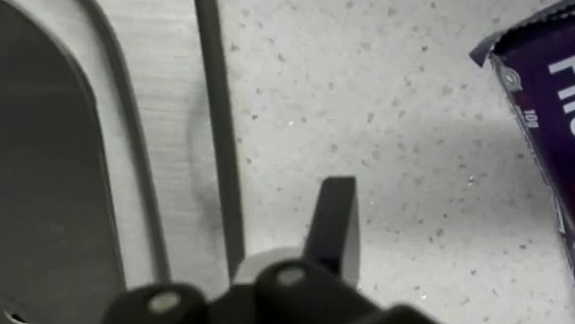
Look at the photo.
Measured from the camera, pixel (x=141, y=195) is 0.28 meters away.
Pixel (x=209, y=255) and pixel (x=115, y=80) sit about 0.07 meters from each other.
Pixel (x=115, y=80) sits 0.26 meters from the camera.
The range from the camera to pixel (x=158, y=250) is 0.29 meters.
Pixel (x=254, y=90) sits 0.25 meters from the camera.
Looking through the camera, pixel (x=209, y=255) is about 0.28 meters away.
The segment joining pixel (x=141, y=195) and pixel (x=158, y=250) has a length of 0.02 meters.
The range from the camera to pixel (x=291, y=100) is 0.25 meters.
